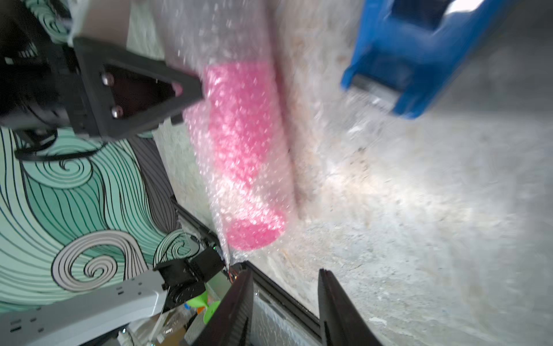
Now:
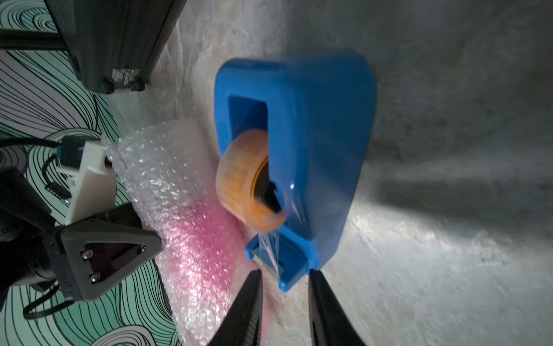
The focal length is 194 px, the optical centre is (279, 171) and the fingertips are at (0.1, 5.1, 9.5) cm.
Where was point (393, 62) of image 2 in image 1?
out of view
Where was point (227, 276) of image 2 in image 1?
[267, 148]
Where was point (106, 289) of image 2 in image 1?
[130, 131]
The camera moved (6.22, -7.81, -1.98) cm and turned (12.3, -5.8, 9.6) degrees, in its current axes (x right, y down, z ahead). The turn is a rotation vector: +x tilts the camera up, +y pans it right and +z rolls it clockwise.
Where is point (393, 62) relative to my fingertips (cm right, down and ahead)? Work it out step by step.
Match in image 1: out of view, so can't triangulate
Estimated depth ≈ 7.9 cm
Right of the camera ≈ 4.6 cm
Down from the camera ≈ -4.1 cm
Offset = (right, down, depth) - fingertips = (4.6, -4.1, 7.9) - (0.1, 5.1, 9.5) = (4.5, -9.2, -1.6) cm
Would closing now pinch that exact spot? no
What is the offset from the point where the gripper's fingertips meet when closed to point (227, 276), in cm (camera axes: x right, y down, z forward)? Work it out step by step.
Match in image 1: (267, 148)
Lens distortion: small, but non-square pixels can throw off triangulation
Estimated depth ≈ 21.2 cm
Right of the camera ≈ -5.8 cm
Down from the camera ≈ 10.7 cm
Offset = (right, down, depth) - fingertips = (-5.8, 10.7, 21.2) - (0.1, 5.1, 9.5) = (-5.9, 5.6, 11.7) cm
Would closing now pinch that exact spot? no
